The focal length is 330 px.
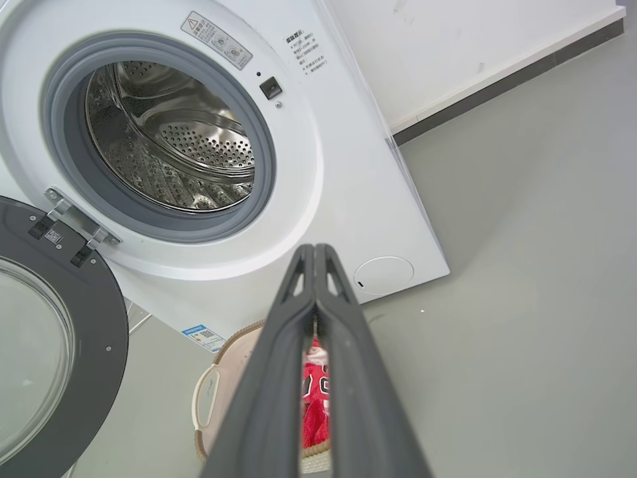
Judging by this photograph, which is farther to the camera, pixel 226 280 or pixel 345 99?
pixel 226 280

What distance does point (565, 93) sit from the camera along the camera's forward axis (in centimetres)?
84.3

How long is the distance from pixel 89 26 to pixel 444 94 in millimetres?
915

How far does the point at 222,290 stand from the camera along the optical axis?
0.666m

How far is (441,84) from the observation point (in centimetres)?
96.7

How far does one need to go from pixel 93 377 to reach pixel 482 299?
27.15 inches

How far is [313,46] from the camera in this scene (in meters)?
0.371

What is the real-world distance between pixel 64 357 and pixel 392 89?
3.321 feet

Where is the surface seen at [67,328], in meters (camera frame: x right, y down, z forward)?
(-0.400, 0.142, 0.500)

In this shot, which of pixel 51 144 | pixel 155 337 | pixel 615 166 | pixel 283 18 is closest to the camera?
pixel 283 18

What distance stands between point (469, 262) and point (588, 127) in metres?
0.434

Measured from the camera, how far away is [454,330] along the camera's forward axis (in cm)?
59.4

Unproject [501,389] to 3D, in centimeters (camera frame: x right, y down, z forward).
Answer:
(27.6, 22.8, 49.6)

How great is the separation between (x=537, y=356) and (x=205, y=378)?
1.831 feet

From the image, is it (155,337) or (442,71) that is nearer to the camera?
(442,71)

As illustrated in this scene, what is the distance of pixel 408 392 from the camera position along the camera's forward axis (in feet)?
1.854

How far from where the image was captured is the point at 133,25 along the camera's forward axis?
37.1cm

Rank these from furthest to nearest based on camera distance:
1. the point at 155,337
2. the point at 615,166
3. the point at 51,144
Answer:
1. the point at 155,337
2. the point at 615,166
3. the point at 51,144

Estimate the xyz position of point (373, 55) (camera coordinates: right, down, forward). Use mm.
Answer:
(153, -521, 918)

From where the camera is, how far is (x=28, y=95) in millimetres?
426

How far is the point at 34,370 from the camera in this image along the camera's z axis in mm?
465

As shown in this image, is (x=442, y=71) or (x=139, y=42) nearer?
(x=139, y=42)

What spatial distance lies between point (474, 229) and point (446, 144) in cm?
36.6
